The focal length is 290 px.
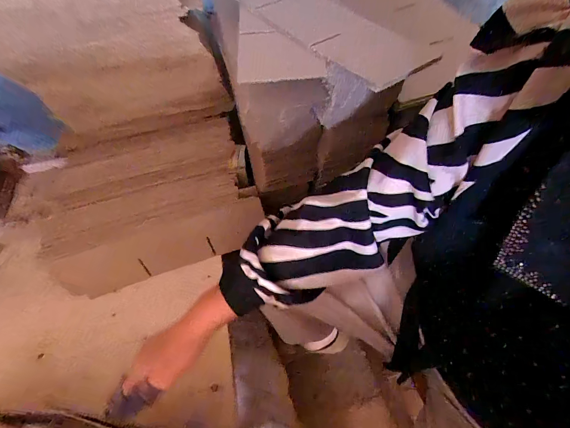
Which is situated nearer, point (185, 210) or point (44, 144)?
point (185, 210)

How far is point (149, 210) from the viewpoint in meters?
0.54

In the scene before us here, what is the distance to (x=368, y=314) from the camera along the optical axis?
441mm

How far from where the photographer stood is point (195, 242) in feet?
1.84

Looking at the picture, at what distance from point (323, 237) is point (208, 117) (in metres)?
0.46

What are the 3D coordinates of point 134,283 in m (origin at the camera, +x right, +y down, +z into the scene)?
(-0.287, 0.133, 0.563)

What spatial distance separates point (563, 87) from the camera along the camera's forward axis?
184 mm

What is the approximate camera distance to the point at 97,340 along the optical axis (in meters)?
0.51

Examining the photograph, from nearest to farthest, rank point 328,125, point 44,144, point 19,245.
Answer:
1. point 328,125
2. point 19,245
3. point 44,144

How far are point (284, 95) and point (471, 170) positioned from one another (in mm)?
249

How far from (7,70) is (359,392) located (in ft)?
3.18

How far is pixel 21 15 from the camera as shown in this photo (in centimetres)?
46.5

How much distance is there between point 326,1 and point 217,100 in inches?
11.55

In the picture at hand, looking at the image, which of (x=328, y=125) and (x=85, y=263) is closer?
(x=328, y=125)

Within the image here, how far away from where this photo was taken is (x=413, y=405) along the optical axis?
0.70 meters

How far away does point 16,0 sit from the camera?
0.45 metres

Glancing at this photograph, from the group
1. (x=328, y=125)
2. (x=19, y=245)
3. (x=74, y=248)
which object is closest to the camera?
(x=328, y=125)

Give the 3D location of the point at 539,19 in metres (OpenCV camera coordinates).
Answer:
(0.166, -0.127, 0.192)

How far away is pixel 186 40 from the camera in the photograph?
0.56 metres

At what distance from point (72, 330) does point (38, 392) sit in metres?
0.10

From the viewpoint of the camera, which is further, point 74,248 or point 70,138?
point 70,138

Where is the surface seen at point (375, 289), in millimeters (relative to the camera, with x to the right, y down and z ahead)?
(141, 118, 460)

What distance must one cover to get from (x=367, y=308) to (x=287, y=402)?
0.34 m
